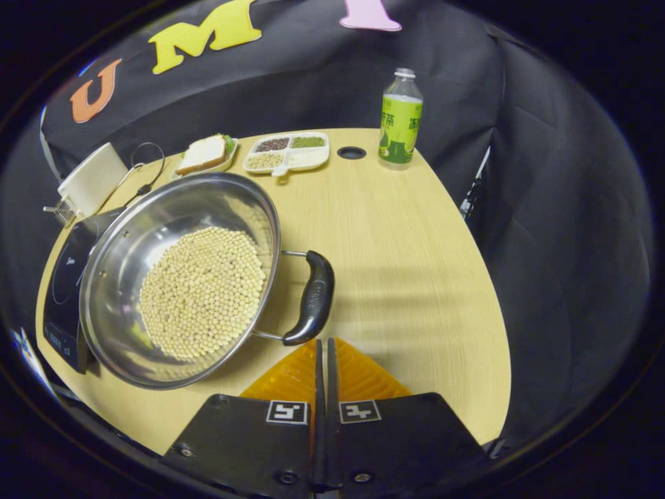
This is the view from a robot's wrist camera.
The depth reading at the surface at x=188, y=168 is 34 centimetres.
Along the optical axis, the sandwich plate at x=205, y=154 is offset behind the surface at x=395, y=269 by 13 centimetres.
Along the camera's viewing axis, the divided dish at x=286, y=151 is 38 centimetres out.
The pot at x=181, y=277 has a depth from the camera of 22 centimetres.
